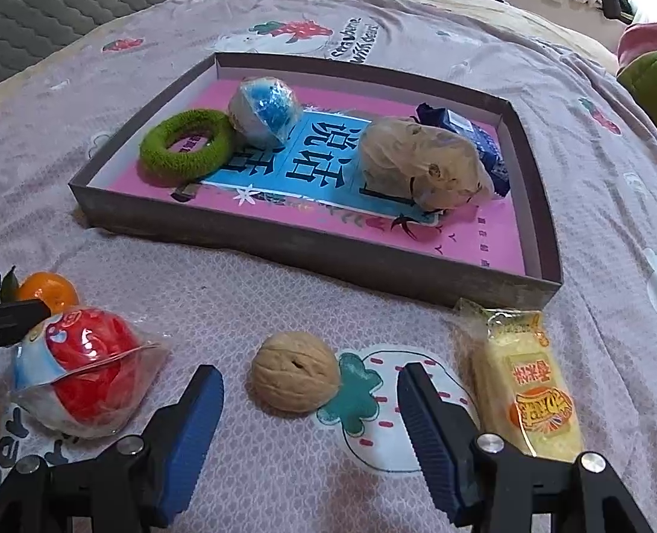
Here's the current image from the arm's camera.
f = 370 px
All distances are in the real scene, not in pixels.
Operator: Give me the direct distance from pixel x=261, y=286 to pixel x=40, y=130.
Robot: It comes to 0.321 metres.
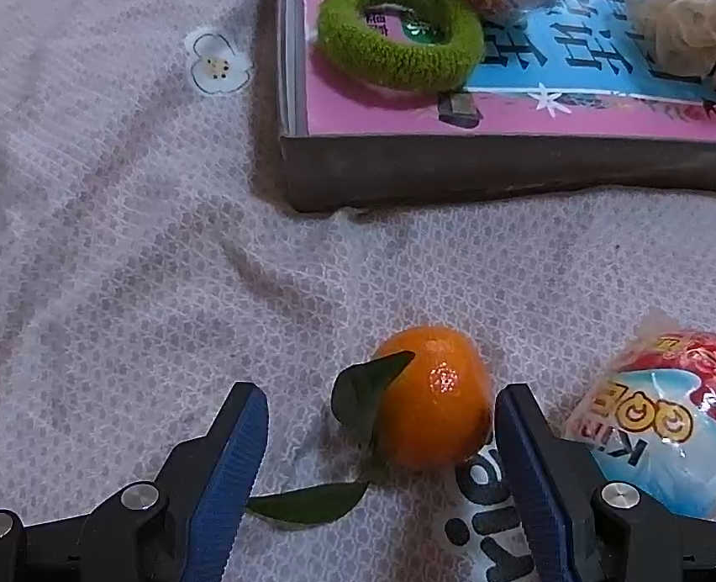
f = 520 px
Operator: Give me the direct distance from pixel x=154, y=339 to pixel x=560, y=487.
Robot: It comes to 0.118 metres.
